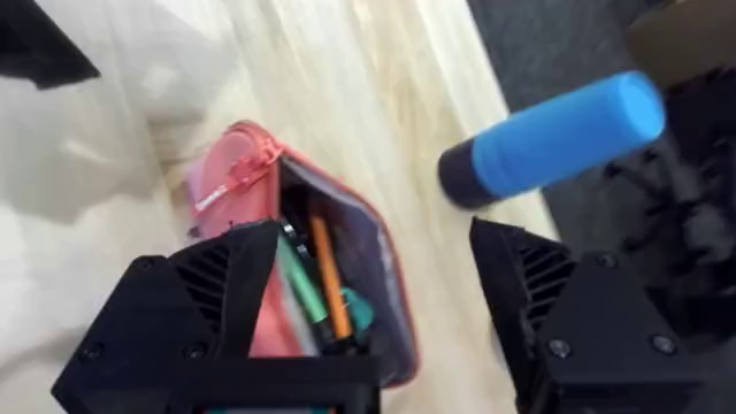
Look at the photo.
<question>Depth-wise, the orange pen or the bag: which comes first?</question>
<answer>bag</answer>
<question>Hey, how wide's the blue cylindrical bottle (cm)? Digits only.</question>
<answer>7</answer>
<question>What's the span of the blue cylindrical bottle along its longest direction (cm)? Digits only.</question>
<answer>20</answer>
<question>Please report the distance between the lens and the blue cylindrical bottle. I need it in cm. Digits only.</question>
<answer>34</answer>
